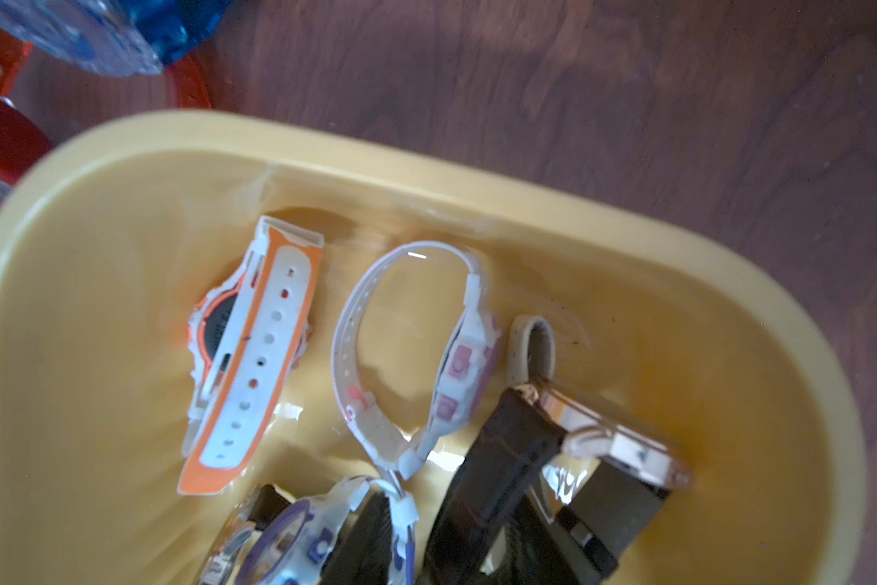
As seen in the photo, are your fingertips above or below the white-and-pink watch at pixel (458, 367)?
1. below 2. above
1

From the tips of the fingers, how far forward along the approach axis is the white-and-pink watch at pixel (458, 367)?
1.8 cm

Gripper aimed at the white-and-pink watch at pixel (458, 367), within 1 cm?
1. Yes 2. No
2

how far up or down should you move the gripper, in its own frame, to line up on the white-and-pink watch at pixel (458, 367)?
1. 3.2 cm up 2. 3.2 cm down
1

